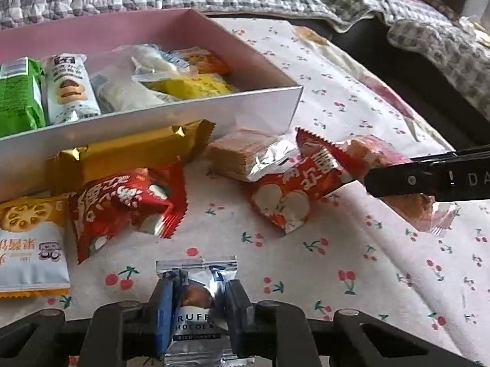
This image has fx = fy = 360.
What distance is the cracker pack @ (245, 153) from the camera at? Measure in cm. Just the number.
21.7

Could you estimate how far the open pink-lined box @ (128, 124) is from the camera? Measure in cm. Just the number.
21.0

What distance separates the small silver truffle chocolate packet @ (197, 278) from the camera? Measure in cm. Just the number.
14.4

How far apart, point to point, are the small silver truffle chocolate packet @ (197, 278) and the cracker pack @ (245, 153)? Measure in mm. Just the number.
99

